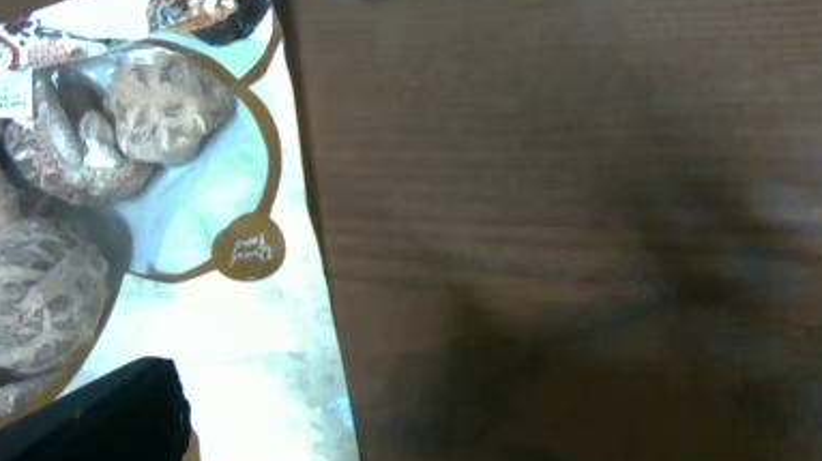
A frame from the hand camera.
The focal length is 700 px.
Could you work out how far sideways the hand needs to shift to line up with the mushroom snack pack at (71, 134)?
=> 14.2 centimetres to the left
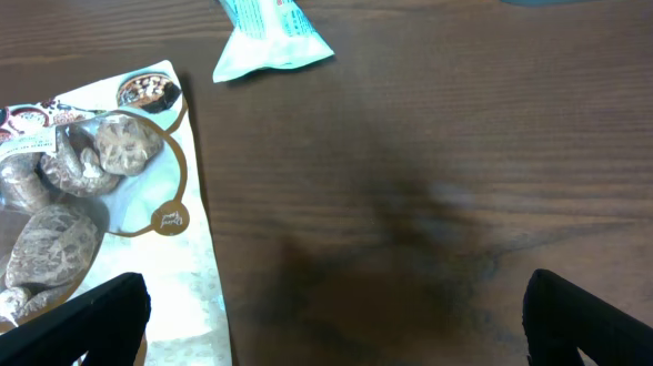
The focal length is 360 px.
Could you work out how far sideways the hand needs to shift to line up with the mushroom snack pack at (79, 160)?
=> 14.8 centimetres to the left
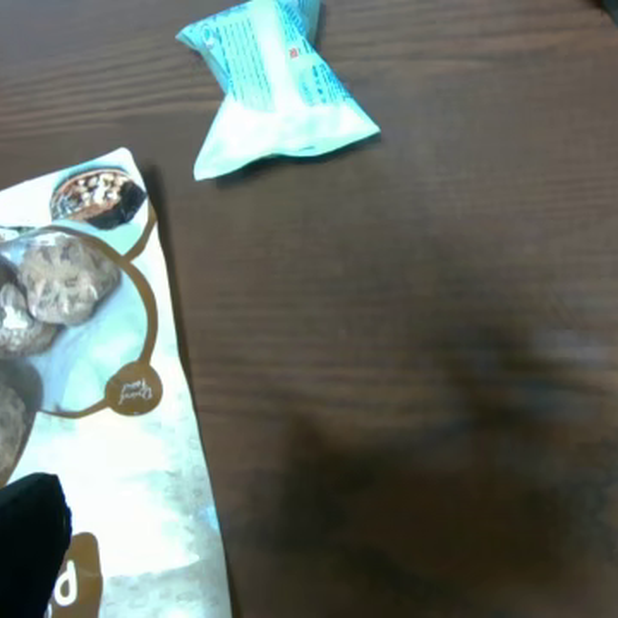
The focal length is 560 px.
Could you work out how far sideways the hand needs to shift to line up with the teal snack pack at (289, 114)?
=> 1.9 centimetres to the left
